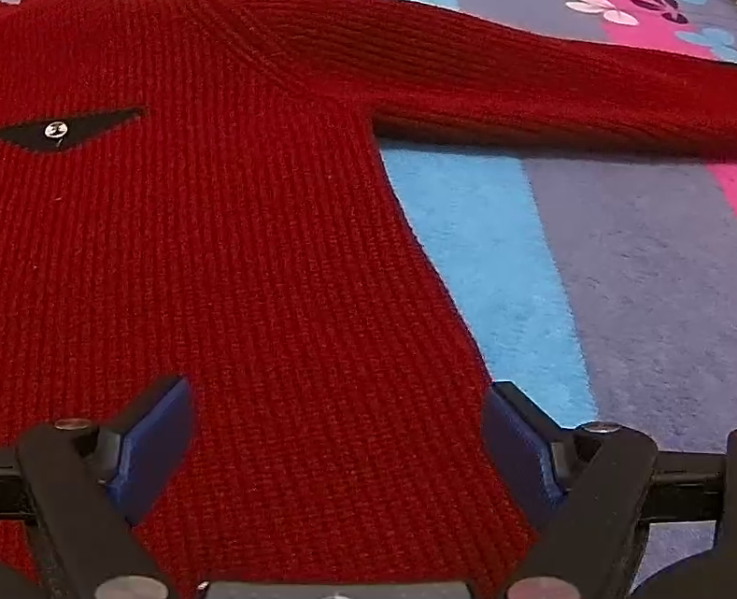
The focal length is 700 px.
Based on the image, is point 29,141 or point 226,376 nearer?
point 226,376

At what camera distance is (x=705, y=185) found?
1.204 feet

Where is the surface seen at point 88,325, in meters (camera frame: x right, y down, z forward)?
(-0.105, 0.011, 0.248)

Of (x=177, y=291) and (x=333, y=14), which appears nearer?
(x=177, y=291)

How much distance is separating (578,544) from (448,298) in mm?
201

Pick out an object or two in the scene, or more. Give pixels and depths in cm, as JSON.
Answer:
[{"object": "floral bedspread", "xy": [673, 255], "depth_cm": 32.0}]

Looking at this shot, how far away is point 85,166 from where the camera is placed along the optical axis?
31.1 centimetres

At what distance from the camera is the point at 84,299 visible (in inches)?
10.10

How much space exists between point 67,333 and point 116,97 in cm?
16.1

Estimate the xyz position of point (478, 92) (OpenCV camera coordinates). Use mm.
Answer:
(63, -116, 382)

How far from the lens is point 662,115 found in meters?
0.38

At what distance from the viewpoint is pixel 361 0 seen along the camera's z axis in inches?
14.88

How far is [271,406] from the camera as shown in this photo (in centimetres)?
23.1

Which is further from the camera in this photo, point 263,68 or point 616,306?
point 263,68

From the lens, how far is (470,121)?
0.36 m

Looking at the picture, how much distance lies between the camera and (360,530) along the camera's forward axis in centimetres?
20.4

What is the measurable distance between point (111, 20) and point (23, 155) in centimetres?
11.4

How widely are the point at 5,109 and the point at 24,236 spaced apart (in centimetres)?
11.0
